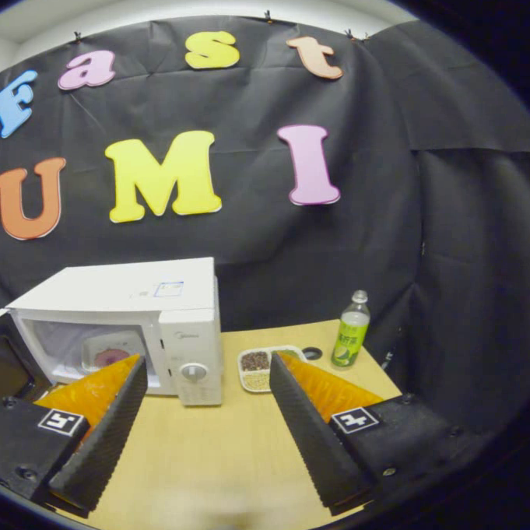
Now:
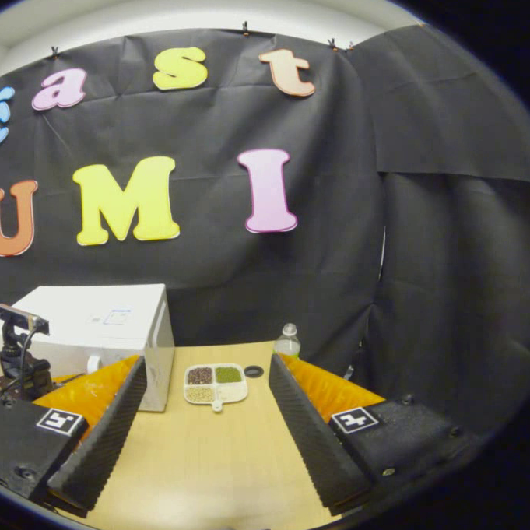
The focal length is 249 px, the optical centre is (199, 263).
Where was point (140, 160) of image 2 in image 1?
[178, 134]
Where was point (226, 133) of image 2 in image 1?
[262, 110]
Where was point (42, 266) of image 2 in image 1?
[69, 247]
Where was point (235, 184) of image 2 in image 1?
[276, 158]
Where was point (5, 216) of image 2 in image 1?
[28, 196]
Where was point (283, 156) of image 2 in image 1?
[321, 131]
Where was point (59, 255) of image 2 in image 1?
[89, 235]
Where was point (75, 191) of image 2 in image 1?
[107, 167]
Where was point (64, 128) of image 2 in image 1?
[95, 105]
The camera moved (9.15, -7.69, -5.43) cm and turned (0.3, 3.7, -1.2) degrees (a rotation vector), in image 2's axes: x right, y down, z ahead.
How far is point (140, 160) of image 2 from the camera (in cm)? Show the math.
Match in image 1: (178, 134)
Lens distortion: too large to triangulate
Estimated depth ≈ 74.6 cm
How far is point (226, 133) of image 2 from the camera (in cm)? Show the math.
Match in image 1: (262, 110)
Lens distortion: too large to triangulate
Estimated depth ≈ 72.1 cm
